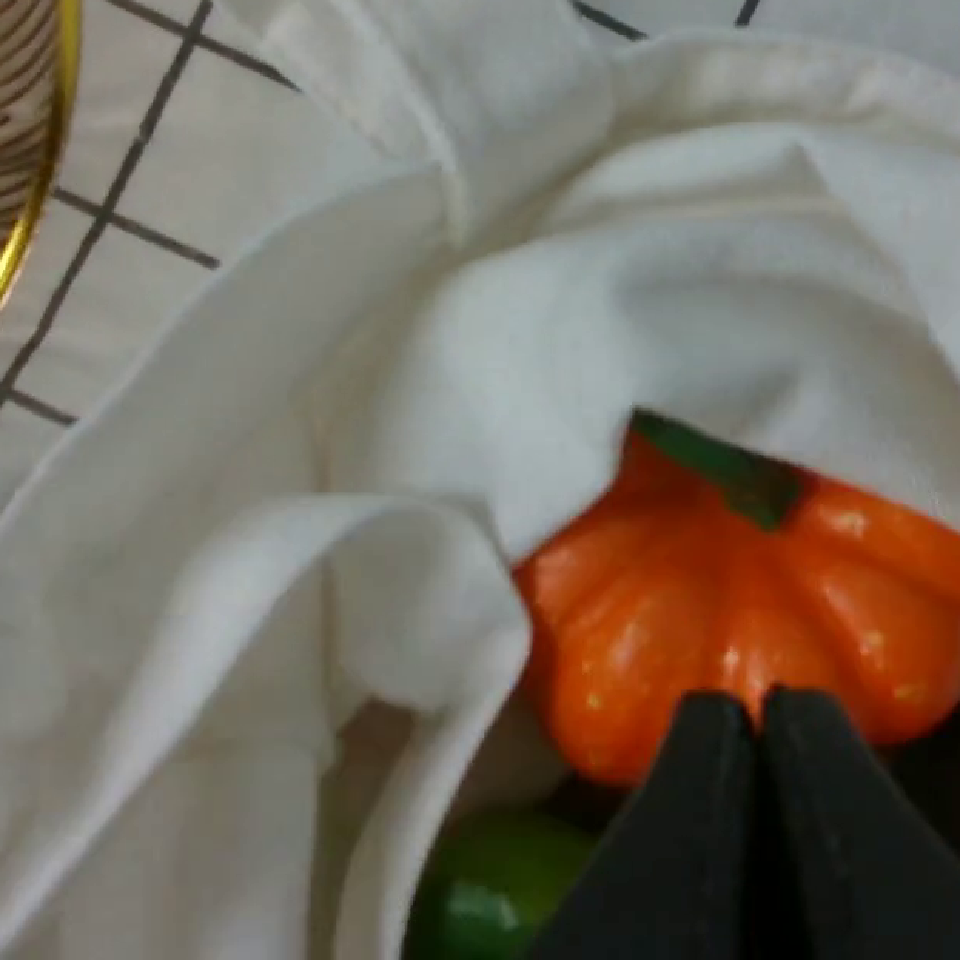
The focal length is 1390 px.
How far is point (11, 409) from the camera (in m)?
0.261
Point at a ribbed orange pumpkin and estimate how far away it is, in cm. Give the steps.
Location: (738, 577)
Edges: (525, 562), (945, 715)
Span in pixels = sqrt((945 - 525)**2 + (715 - 562)**2) = 447 px
Real span ~ 6.5 cm
Distance = focal length * real span / span in pixels = 1390 * 6.5 / 447 = 20.2 cm
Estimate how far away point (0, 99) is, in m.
0.253
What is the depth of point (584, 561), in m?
0.203
